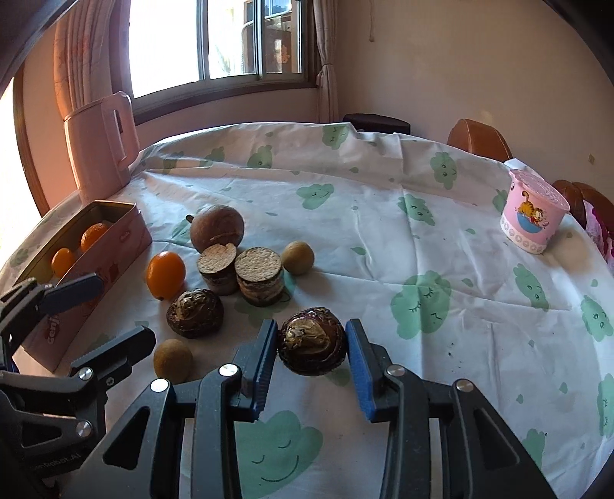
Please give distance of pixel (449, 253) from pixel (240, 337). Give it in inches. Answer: 8
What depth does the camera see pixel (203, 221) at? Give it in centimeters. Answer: 17
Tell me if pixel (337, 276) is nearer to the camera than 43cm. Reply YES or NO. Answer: YES
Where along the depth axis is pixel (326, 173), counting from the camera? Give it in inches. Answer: 13
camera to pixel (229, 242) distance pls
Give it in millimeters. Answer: 180
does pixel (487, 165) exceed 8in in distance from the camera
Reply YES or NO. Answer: YES
